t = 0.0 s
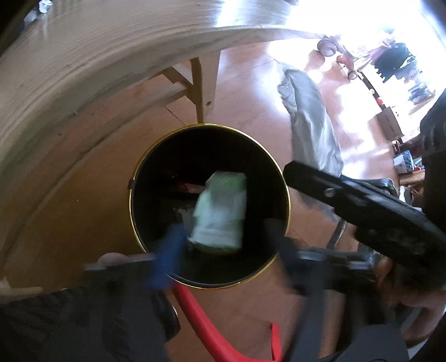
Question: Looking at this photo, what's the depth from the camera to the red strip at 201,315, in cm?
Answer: Somewhere near 31.1 cm.

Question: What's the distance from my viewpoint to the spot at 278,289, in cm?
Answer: Around 55.0 cm.

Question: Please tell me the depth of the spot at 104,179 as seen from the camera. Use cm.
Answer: I'd say 45.3 cm.

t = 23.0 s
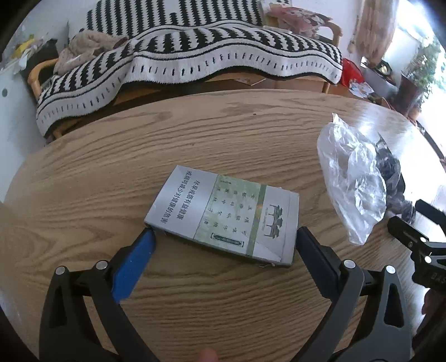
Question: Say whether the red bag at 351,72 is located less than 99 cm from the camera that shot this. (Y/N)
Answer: N.

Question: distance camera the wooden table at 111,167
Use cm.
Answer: Depth: 15.2 cm.

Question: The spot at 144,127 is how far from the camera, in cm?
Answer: Its depth is about 18.6 cm.

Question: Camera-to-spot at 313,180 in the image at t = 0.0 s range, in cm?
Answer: Looks like 11.4 cm.

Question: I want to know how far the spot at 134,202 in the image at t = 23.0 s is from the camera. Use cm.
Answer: The spot at 134,202 in the image at t = 23.0 s sits about 13.1 cm away.

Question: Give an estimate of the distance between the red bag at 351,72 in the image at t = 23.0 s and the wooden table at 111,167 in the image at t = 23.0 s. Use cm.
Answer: About 236.0 cm apart.

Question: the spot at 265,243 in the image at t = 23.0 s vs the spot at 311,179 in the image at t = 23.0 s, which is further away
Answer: The farther one is the spot at 311,179 in the image at t = 23.0 s.

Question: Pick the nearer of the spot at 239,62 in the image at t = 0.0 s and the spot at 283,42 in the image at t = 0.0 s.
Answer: The spot at 239,62 in the image at t = 0.0 s, I think.

